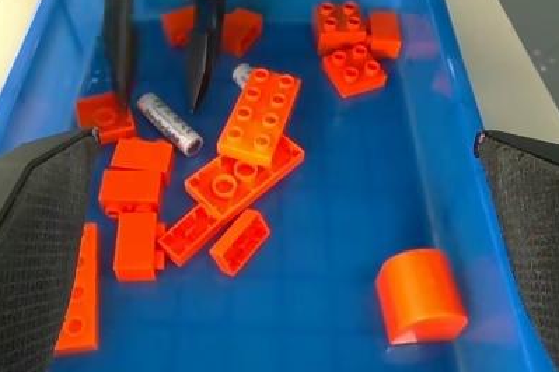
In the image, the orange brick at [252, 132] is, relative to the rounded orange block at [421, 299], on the left.
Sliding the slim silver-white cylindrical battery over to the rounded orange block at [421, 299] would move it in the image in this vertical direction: down.
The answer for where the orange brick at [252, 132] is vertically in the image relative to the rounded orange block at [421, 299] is up.
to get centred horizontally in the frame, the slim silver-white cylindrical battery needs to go right.
